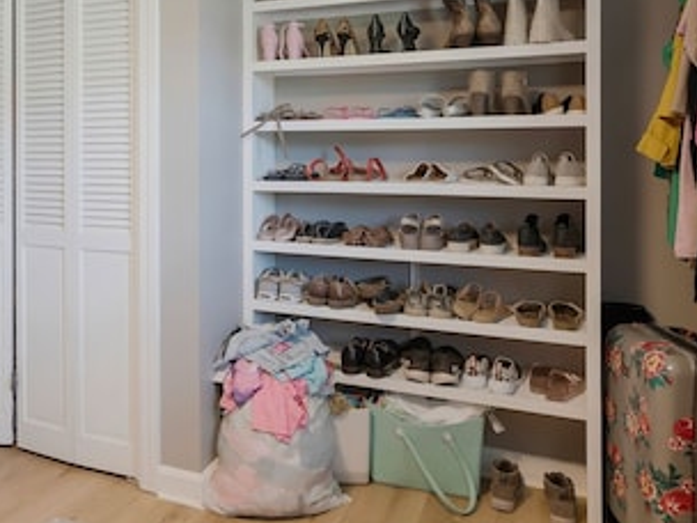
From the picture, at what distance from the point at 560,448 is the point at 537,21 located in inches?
61.1

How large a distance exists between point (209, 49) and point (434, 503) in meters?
1.80

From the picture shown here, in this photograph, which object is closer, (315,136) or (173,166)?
(173,166)

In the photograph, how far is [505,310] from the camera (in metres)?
2.63

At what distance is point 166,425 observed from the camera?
2428 mm

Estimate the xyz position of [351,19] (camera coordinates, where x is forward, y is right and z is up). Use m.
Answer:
(2.72, 0.01, 1.01)

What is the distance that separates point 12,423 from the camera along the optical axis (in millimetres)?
2644

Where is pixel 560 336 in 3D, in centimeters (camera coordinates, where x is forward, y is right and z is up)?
(244, 66, -23)

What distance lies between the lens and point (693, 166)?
2093 mm

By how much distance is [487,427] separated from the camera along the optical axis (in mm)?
2760

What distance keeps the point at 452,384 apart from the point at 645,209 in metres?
0.92

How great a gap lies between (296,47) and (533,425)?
170 centimetres

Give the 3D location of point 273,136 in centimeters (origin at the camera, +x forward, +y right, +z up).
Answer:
(279, -32, 53)

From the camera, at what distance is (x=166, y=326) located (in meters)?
2.38

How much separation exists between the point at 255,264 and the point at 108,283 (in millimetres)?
614

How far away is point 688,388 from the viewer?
2180mm

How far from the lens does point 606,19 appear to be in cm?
256

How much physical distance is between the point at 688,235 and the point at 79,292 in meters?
2.00

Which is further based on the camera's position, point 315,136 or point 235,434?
point 315,136

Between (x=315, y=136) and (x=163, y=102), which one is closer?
(x=163, y=102)

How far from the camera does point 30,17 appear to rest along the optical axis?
235 cm
